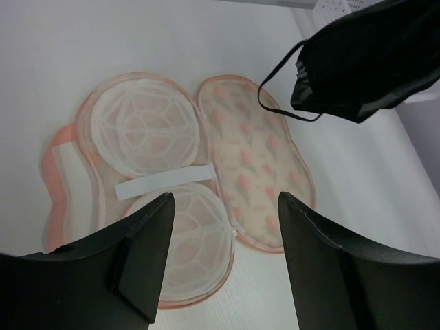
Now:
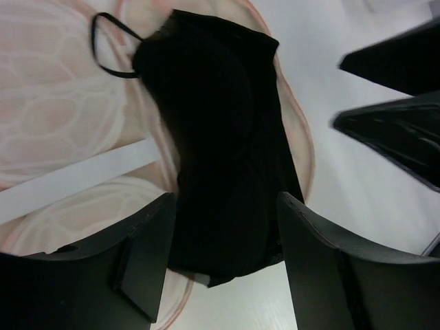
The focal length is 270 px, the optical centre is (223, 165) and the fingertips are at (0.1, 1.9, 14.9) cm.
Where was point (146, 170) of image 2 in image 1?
[207, 182]
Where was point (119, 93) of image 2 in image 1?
[196, 136]
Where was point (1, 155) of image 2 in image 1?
[130, 161]
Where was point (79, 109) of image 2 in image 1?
[172, 143]
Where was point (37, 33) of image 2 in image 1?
[157, 101]
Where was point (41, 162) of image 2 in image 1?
[149, 168]
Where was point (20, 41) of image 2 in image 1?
[149, 105]
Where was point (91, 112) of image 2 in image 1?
[178, 145]
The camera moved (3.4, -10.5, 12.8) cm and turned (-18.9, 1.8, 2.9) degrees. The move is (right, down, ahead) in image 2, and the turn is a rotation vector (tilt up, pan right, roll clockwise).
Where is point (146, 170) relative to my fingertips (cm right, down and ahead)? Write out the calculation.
Match in image 1: (207, 182)
Lens distortion: small
With the camera's turn undone = (207, 182) rotated by (18.9, -1.8, -2.9) degrees = (196, 92)
Shift in y = 92 − 170 = -78 px
Pixels from centre = 92 − 165 = -73 px
Depth = (focal length × move down − pixels from centre × move ahead) / shift = (270 × (-10.5) − (-73) × 12.8) / (-78) = (-2835 − (-934.4)) / (-78) = -1900.6 / (-78) = 24.4 cm
Right of the camera = (x − centre x) × depth / focal length = (146 − 223) × 24.4 / 270 = -7.0 cm
Down from the camera = (y − centre y) × depth / focal length = (170 − 165) × 24.4 / 270 = 0.5 cm
From the fingertips = (right, down, depth) − fingertips = (-7.0, 0.5, 24.4) − (0.1, 1.9, 14.9) = (-7.1, -1.4, 9.5) cm
Is that point where the fingertips would close? no
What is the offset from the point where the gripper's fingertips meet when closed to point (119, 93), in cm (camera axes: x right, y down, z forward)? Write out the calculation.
Match in image 1: (196, 136)
Lens distortion: small
With the camera's turn undone = (196, 136) rotated by (18.9, -1.8, -2.9) degrees = (180, 40)
Shift in x = 180 − 119 = 61 px
Pixels from centre = 180 − 223 = -43 px
Depth = (focal length × move right − pixels from centre × move ahead) / shift = (270 × 3.4 − (-43) × 12.8) / 61 = (918 − (-550.4)) / 61 = 1468.4 / 61 = 24.1 cm
Right of the camera = (x − centre x) × depth / focal length = (119 − 223) × 24.1 / 270 = -9.3 cm
Down from the camera = (y − centre y) × depth / focal length = (93 − 165) × 24.1 / 270 = -6.4 cm
From the fingertips = (right, down, depth) − fingertips = (-9.3, -6.4, 24.1) − (0.1, 1.9, 14.9) = (-9.4, -8.3, 9.2) cm
Is that point where the fingertips would close? no
